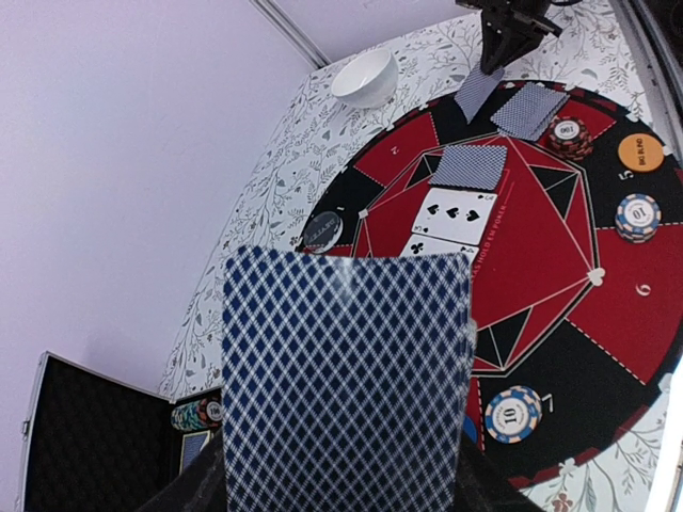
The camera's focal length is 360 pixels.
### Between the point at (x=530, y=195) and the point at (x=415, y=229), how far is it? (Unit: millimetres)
131 millimetres

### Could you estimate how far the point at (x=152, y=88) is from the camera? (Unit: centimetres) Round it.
57 centimetres

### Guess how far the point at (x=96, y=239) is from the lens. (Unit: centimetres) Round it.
51 centimetres

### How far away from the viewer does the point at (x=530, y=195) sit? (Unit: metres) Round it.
0.32 metres

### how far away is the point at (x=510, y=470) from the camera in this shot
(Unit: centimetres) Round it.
22 centimetres

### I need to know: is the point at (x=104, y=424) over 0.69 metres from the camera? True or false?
false

